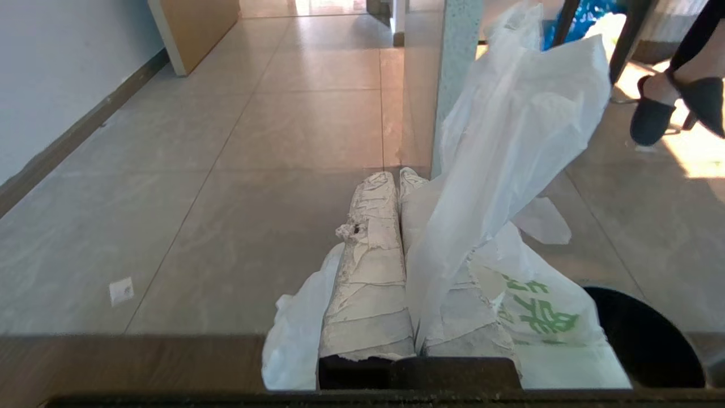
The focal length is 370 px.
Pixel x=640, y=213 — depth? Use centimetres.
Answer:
Approximately 108.5 cm
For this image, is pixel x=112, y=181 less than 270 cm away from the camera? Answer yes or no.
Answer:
Yes
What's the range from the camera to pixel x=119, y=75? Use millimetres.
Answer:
Approximately 1699 mm
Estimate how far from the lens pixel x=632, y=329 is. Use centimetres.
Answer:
Approximately 65.9 cm
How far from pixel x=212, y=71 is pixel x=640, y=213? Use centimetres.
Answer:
Approximately 199.1 cm
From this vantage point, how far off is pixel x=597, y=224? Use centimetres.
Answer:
Approximately 106.0 cm
